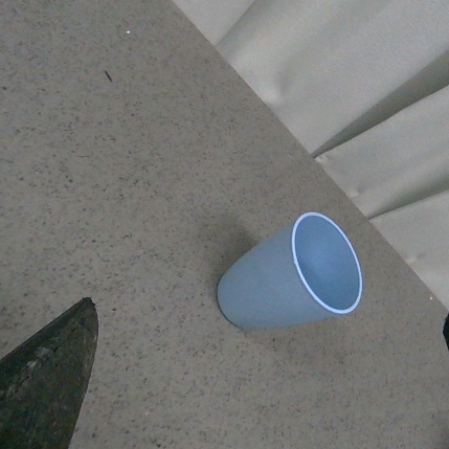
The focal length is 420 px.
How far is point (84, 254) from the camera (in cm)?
29.9
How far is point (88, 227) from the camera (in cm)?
30.9
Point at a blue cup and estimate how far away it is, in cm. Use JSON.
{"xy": [298, 277], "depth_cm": 28.3}
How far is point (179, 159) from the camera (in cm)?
40.1
